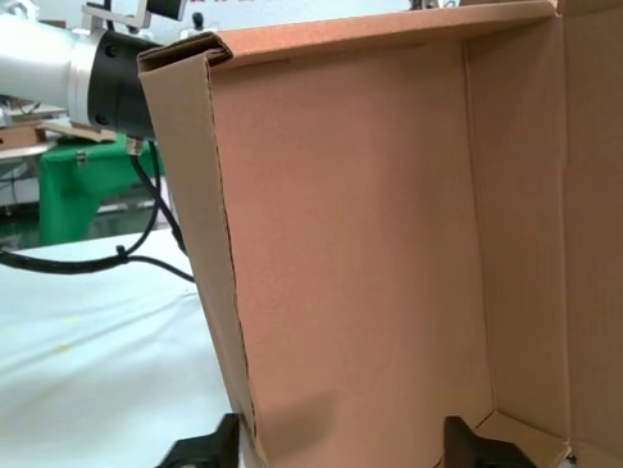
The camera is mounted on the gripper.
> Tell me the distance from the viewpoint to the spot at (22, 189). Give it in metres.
3.034 m.
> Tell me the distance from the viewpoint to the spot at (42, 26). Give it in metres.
0.368 m.
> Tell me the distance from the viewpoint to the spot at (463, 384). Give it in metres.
0.286 m.
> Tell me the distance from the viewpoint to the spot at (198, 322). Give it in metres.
0.482 m.
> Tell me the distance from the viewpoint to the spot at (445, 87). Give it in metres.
0.258 m.
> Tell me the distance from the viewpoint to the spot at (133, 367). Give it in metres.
0.420 m.
